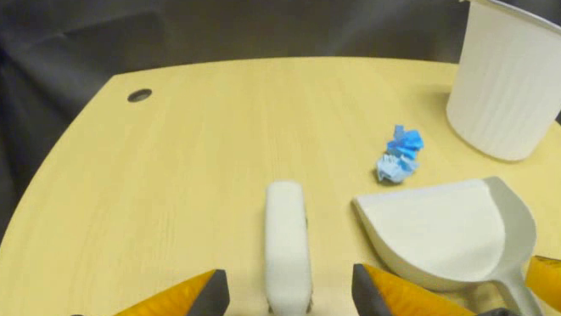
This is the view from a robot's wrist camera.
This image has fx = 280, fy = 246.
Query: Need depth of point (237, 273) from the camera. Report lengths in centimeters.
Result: Depth: 24.9 centimeters.
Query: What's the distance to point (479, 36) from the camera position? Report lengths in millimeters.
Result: 287 millimeters.
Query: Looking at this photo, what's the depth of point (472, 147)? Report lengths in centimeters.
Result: Approximately 38.5 centimeters.
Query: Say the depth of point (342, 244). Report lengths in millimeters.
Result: It's roughly 272 millimeters from the lens.
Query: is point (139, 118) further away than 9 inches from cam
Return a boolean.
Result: true
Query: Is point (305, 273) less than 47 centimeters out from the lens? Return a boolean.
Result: true
